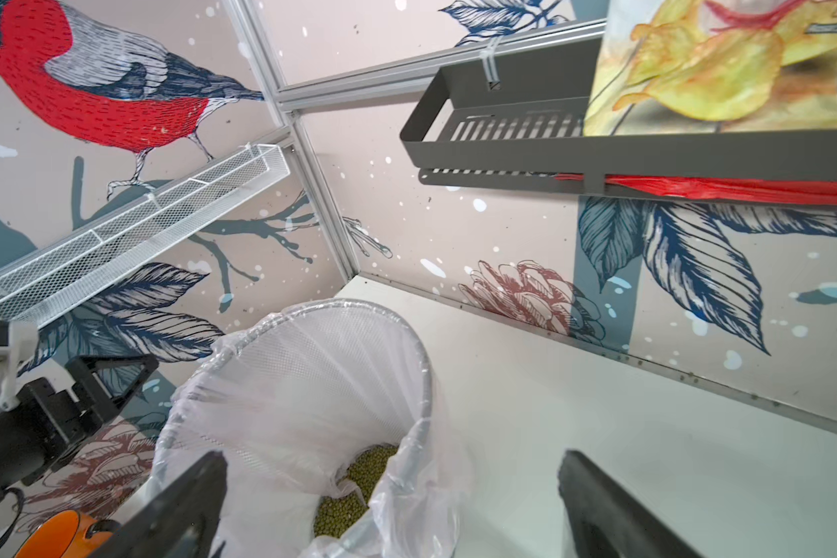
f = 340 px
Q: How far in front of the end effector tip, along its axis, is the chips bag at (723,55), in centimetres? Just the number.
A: 19.9
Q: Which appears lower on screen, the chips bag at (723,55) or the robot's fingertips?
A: the robot's fingertips
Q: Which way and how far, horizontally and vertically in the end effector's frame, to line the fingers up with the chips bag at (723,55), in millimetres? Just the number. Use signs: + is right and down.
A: [219, -110]
